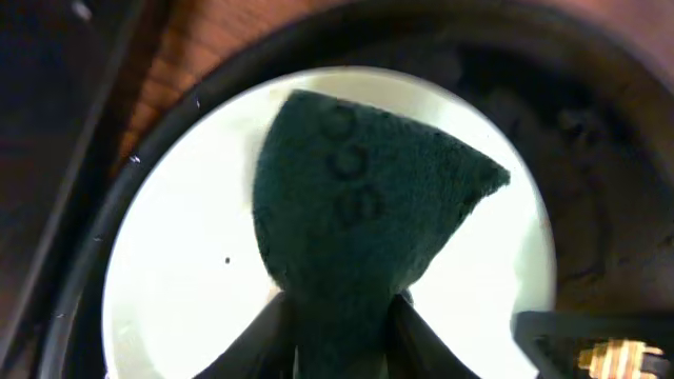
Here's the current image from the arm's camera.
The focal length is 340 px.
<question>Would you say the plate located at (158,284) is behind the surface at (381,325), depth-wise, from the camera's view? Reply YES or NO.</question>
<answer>YES</answer>
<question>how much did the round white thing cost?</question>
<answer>can't tell from a photo</answer>
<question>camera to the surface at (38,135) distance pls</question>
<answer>That's 13.0 centimetres.</answer>
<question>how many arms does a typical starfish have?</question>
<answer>usually five</answer>
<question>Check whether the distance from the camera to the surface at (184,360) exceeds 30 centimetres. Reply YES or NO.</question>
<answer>NO</answer>
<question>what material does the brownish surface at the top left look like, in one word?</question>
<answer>wood</answer>
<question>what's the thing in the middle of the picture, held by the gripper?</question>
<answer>it looks like a dark green piece of cloth with some darker marks on it.</answer>
